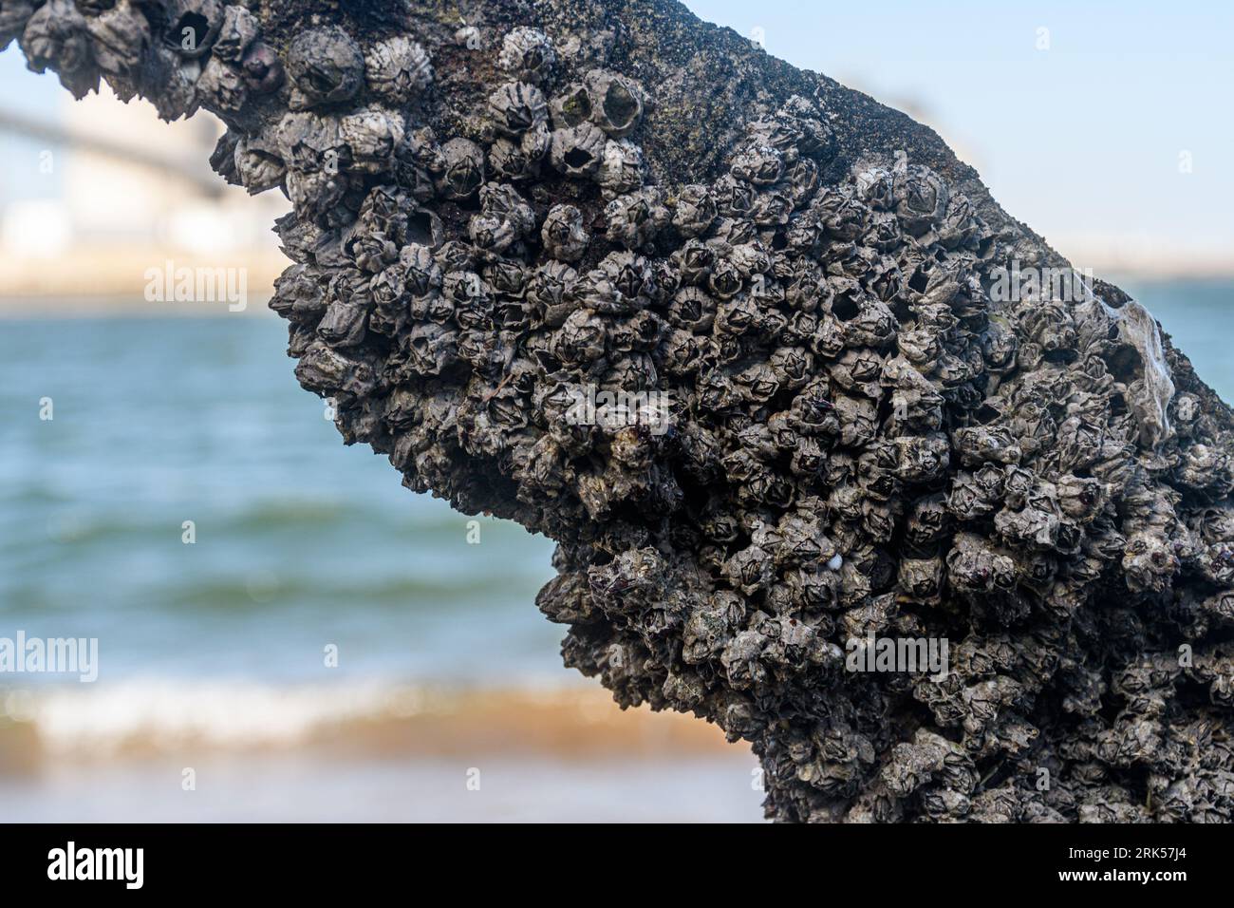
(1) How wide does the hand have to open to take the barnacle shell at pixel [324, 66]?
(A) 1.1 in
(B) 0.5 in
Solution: (B)
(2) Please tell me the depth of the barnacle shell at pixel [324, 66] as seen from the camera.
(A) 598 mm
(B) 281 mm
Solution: (B)
